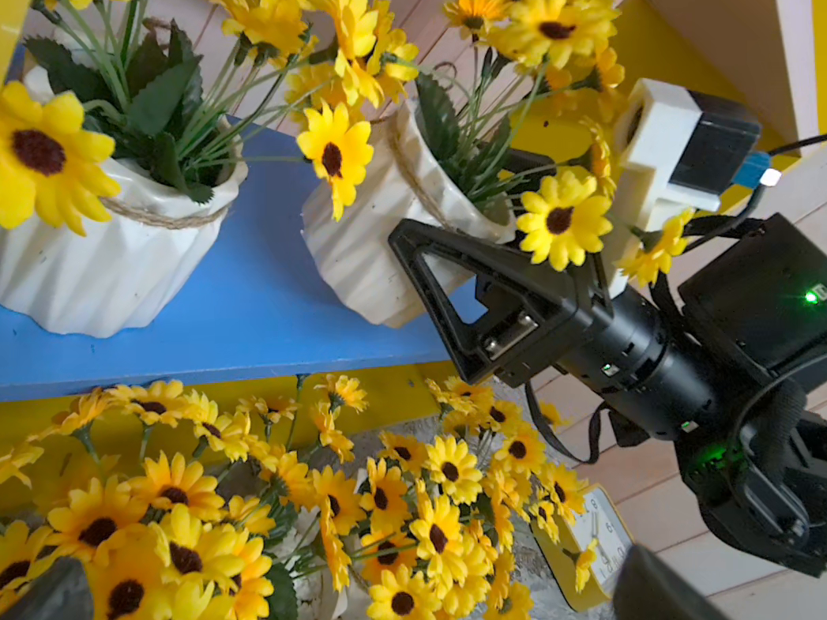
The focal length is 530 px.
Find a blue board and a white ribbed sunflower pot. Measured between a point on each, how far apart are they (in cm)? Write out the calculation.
Blue board: at (258, 318), depth ≈ 29.0 cm
White ribbed sunflower pot: at (405, 187), depth ≈ 25.7 cm
Difference across the image ≈ 9.9 cm
Depth difference = 29.0 - 25.7 = 3.3 cm
Straight-line distance = √(difference across the image² + depth difference²) = √(9.9² + 3.3²) = 10.4 cm
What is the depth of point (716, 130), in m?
0.195
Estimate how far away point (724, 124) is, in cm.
19.3
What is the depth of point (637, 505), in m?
0.759
